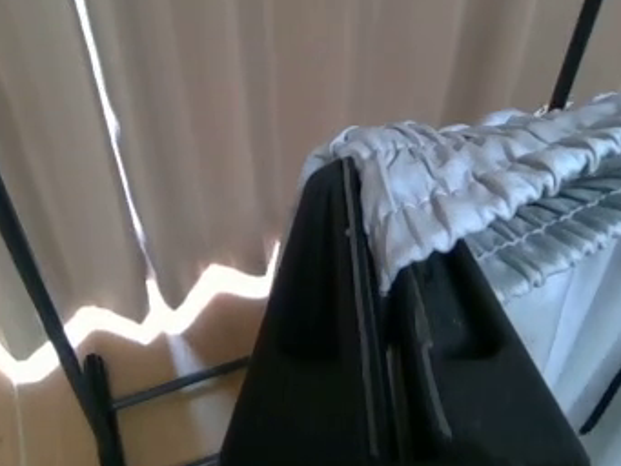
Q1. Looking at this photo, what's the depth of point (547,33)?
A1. roughly 1135 millimetres

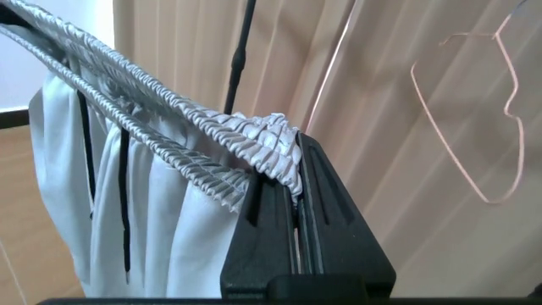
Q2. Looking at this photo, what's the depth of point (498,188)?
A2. roughly 658 millimetres

